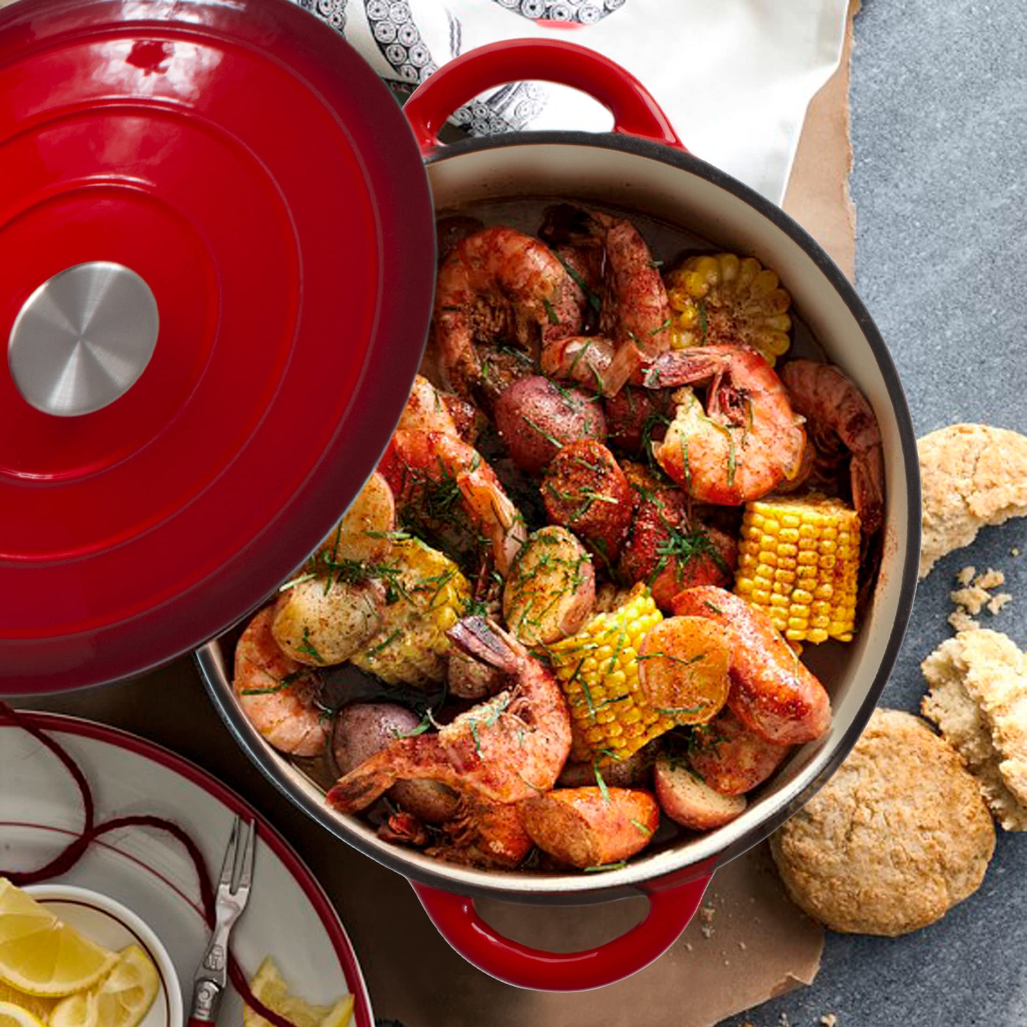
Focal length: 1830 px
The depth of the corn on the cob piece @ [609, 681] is 65 cm.
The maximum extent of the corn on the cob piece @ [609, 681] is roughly 6 cm.
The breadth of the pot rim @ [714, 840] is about 26 cm.
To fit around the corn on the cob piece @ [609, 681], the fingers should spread 4 cm.
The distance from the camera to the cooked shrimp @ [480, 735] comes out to 63 cm.
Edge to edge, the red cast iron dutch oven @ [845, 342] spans 26 cm.
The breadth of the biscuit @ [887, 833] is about 9 cm.
